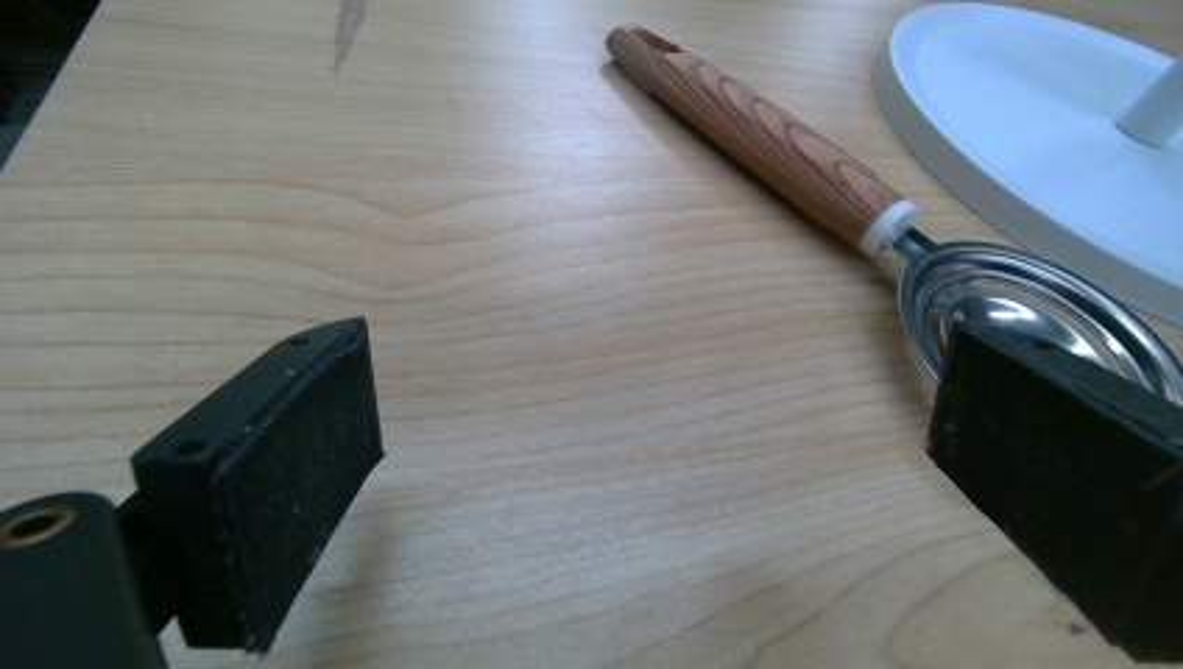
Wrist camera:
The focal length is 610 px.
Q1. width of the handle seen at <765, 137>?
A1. 1.9 centimetres

